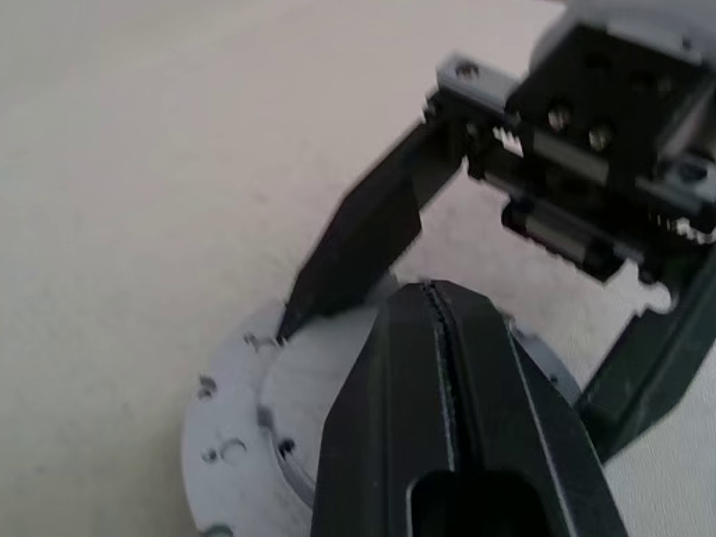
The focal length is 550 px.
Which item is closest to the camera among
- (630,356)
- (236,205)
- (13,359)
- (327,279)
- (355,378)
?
(355,378)

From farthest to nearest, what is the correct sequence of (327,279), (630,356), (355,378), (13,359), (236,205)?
(236,205) → (13,359) → (327,279) → (630,356) → (355,378)

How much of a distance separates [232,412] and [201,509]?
25 mm

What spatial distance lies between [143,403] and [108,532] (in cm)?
3.9

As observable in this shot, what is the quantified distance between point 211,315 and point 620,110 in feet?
0.496

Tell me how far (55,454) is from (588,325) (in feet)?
0.623

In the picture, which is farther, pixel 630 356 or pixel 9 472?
pixel 9 472

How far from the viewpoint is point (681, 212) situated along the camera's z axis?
0.117 m

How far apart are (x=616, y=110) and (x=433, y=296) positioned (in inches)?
2.61

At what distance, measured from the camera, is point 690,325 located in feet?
0.371

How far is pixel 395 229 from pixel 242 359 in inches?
2.19

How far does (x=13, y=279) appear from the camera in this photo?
8.39 inches

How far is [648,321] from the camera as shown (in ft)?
0.377

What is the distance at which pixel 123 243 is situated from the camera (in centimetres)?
23.3

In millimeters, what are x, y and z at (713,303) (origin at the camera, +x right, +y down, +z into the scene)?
(77, 8, 116)

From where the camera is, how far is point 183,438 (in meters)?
0.137

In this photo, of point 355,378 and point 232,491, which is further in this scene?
point 232,491

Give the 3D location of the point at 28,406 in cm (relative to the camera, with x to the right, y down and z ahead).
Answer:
(-10.3, 4.3, 17.2)

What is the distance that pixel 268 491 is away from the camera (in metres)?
0.125

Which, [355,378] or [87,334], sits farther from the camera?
[87,334]

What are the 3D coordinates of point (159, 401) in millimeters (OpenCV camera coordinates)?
(-62, 42, 175)

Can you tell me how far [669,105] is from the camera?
113 millimetres

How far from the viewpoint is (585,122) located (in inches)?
4.66
